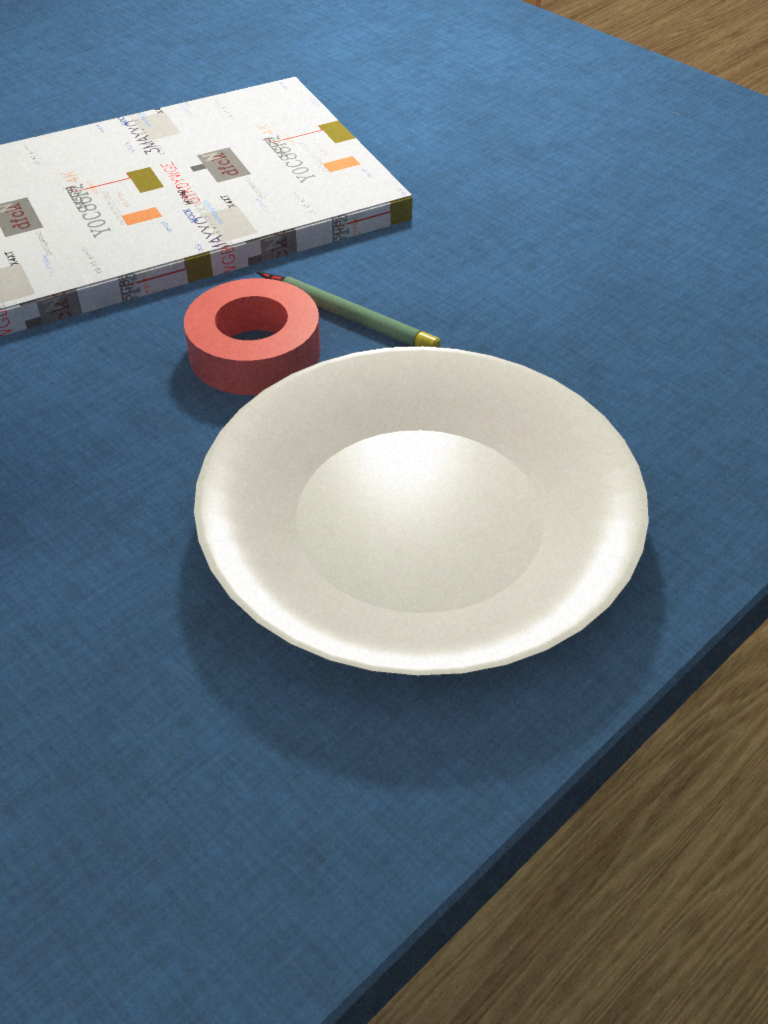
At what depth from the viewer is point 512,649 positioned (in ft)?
1.190

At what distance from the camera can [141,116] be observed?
618 millimetres

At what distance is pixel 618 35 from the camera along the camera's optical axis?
2414mm

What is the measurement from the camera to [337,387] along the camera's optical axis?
0.458 meters

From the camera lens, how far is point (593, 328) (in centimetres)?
50.8

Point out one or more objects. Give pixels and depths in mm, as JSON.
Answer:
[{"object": "pen", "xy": [362, 314], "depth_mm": 504}]

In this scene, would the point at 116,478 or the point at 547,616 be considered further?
the point at 116,478

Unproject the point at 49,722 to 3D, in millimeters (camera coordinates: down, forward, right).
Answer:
(70, 365, -111)

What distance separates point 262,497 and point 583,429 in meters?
0.130

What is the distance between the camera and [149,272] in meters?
0.519

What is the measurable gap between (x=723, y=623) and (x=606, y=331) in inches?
6.64

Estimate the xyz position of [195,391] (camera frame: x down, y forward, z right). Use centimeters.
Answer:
(-5.2, 47.9, -8.2)

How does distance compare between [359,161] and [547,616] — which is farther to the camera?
[359,161]

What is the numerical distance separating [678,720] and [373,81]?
811 mm

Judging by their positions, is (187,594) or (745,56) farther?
(745,56)

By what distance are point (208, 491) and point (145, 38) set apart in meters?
0.438

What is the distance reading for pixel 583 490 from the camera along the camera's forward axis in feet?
1.383

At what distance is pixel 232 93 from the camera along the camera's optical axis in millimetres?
637
